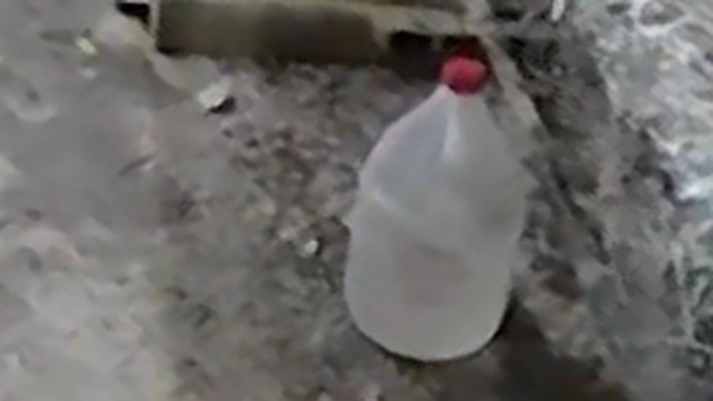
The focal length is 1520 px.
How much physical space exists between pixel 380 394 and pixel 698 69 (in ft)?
3.256

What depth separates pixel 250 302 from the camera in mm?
1703

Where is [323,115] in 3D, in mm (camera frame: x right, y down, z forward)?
(-44, -114, 2042)

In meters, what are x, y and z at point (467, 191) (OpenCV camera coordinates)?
(0.111, -0.010, 1.565)

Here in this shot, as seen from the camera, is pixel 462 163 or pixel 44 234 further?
pixel 44 234

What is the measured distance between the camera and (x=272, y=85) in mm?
2084

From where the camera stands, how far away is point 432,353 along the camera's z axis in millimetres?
1635

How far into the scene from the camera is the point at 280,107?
205.2cm

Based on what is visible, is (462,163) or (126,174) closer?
(462,163)

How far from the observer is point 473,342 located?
5.425 ft

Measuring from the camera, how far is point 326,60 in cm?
213.2

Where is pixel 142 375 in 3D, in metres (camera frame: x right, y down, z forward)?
(-0.221, 0.181, 1.567)

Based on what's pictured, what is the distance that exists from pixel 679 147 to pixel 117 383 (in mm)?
1013

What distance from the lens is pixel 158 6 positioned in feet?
7.101

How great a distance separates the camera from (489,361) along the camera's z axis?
172.0 centimetres

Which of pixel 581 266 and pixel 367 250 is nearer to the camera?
pixel 367 250

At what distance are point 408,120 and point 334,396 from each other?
29.9 cm

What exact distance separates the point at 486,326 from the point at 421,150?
20.1 centimetres

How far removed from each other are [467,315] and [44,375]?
1.457ft

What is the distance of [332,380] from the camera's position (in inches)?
63.65

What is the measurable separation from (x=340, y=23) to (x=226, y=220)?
0.455 meters
